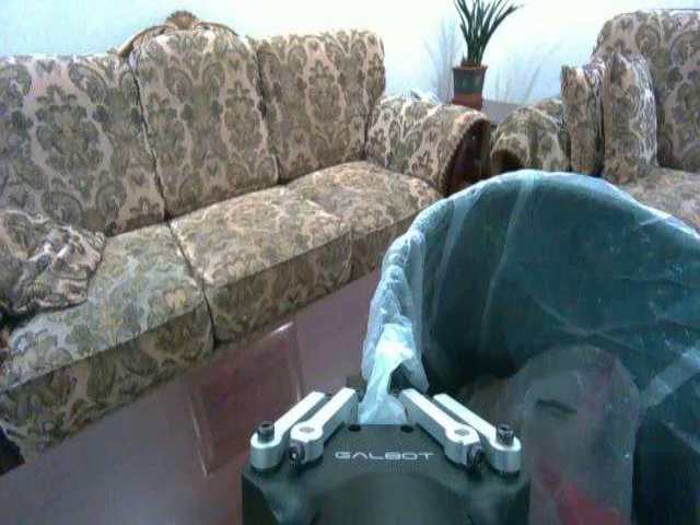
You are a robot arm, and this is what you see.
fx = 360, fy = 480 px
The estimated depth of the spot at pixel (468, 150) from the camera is 176cm.
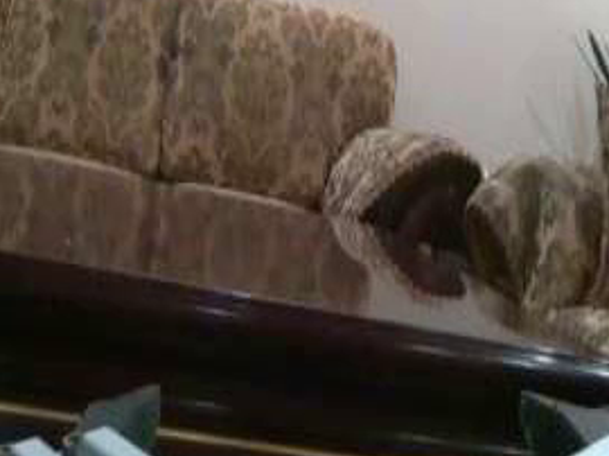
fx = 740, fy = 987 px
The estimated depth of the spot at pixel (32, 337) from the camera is 63cm.
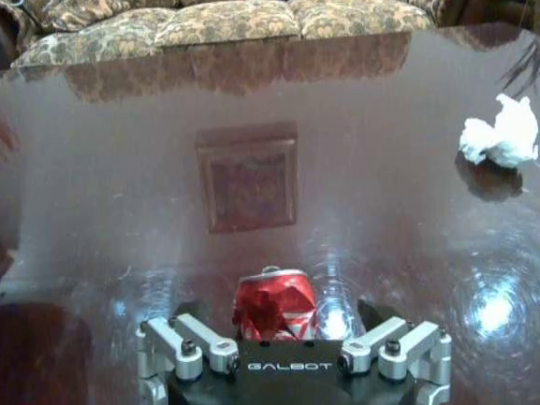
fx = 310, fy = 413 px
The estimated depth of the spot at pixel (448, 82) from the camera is 58cm.
